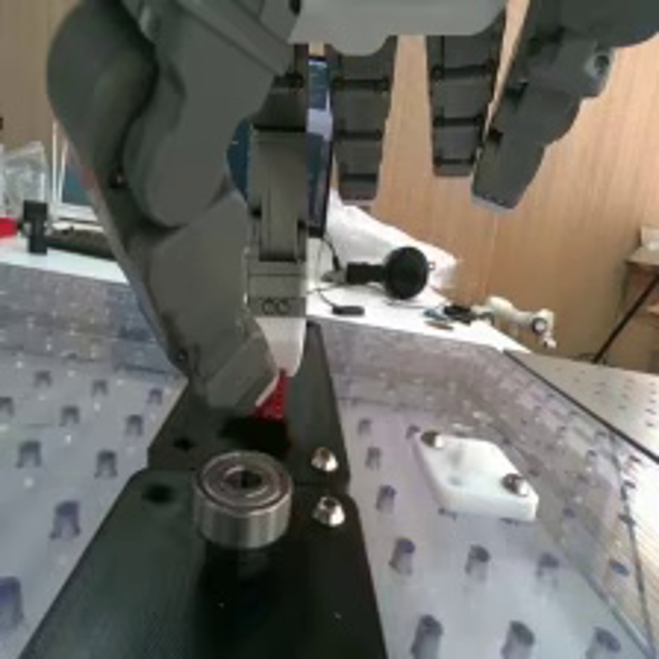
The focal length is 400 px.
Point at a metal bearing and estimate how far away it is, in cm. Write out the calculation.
Location: (242, 498)
Opposite edges: (195, 501), (289, 501)
Span in the image = 289 − 195 = 94 px
Physical span ≈ 2.2 cm
Distance from the camera = focal length × physical span ÷ span in the image = 400 × 2.2 ÷ 94 = 9.4 cm
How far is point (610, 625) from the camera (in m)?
0.115
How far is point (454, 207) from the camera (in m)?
2.606
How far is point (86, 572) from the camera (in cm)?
8.8
